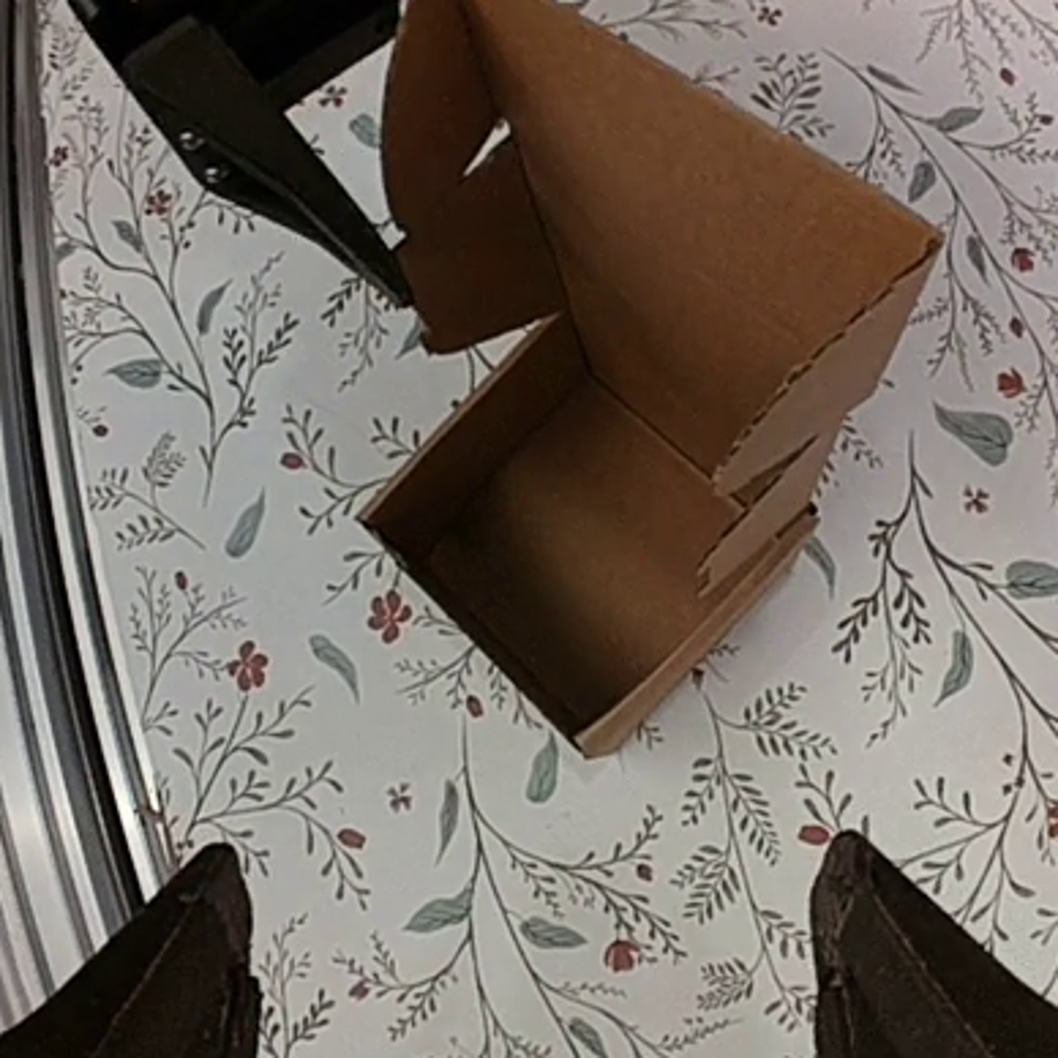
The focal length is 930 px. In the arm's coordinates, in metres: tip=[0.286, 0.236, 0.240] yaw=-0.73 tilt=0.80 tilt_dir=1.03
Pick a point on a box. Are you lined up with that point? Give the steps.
Box: at (609, 500)
Spot straight below the gripper: (657, 783)
Offset right in the image ≈ -0.013 m
Offset up in the image ≈ 0.103 m
Image right, in the arm's axes = (cos(yaw), sin(yaw)) = (cos(-0.73), sin(-0.73)) = (0.745, -0.667)
Image up, in the arm's axes = (-sin(yaw), cos(yaw)) = (0.667, 0.745)
Move = offset right * image right + offset up * image up = -0.013 * (0.745, -0.667) + 0.103 * (0.667, 0.745) = (0.059, 0.085) m
Target = tip + move = (0.286, 0.236) + (0.059, 0.085) = (0.345, 0.321) m
Distance to move = sqrt(0.059^2 + 0.085^2) = 0.103 m
Lined up (within 0.02 m)? 0.103 >= 0.02, so no
